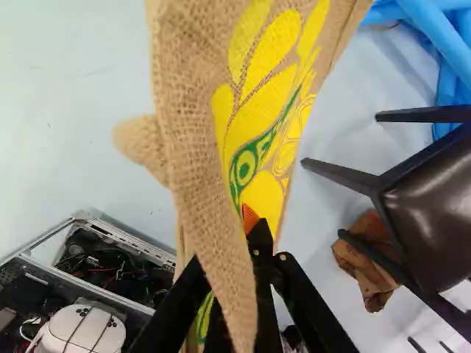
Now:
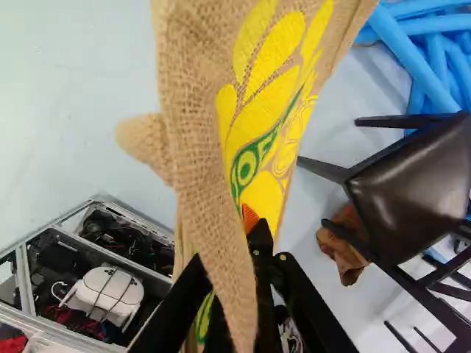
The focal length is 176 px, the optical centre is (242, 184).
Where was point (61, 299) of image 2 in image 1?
[29, 343]
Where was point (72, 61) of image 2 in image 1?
[48, 62]
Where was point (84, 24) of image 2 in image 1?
[59, 20]
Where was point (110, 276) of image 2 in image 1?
[82, 318]
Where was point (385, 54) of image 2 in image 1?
[409, 37]
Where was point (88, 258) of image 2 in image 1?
[62, 292]
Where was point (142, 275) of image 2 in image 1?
[125, 310]
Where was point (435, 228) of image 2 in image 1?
out of view
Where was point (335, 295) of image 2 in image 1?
[355, 313]
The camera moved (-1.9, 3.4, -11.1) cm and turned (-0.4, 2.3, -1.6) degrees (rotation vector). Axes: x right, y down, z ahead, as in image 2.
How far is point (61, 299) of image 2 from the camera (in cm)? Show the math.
Same point in image 1: (29, 343)
Lens distortion: too large to triangulate
Depth ≈ 45.5 cm
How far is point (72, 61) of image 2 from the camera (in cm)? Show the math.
Same point in image 1: (48, 62)
Lens distortion: too large to triangulate
Depth ≈ 64.2 cm
